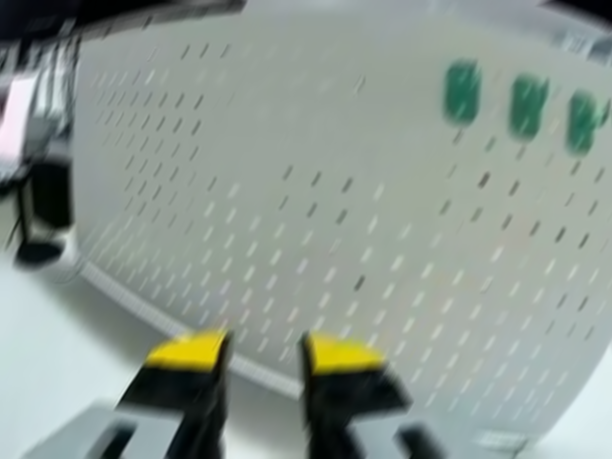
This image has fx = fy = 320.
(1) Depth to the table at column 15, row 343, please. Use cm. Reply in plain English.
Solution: Roughly 24.1 centimetres from the viewpoint.
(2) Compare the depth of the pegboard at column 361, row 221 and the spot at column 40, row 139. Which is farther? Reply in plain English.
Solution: The spot at column 40, row 139 is further away.
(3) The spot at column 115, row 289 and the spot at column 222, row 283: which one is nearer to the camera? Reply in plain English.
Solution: The spot at column 222, row 283 is in front.
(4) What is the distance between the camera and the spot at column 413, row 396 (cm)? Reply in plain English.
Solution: Around 26.9 centimetres.
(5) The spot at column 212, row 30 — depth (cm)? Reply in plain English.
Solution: About 24.7 centimetres.
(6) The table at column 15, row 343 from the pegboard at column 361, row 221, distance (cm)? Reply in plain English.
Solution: 40.2 centimetres
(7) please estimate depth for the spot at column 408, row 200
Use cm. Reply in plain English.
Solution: 22.8 centimetres.
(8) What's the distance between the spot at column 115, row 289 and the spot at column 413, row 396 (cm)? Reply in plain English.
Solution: That's roughly 41.5 centimetres.
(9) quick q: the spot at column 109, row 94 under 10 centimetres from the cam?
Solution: Nope.
